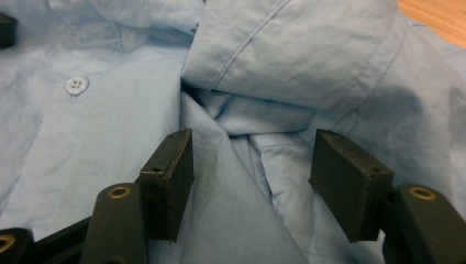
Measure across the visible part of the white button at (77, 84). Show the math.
Real span ≈ 1.0 cm
Opposite edges: (69, 93), (85, 77)
Apparent span = √((85 − 69)² + (93 − 77)²) = 23 px
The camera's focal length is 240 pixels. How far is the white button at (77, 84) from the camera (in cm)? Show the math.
Depth = focal length × real span / apparent span = 240 × 1.0 / 23 = 10.4 cm
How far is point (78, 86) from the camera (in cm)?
11.2
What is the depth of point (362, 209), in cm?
6.8
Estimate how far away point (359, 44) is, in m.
0.08
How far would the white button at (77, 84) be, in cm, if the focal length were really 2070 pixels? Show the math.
Depth = focal length × real span / apparent span = 2070 × 1.0 / 23 = 90.0 cm
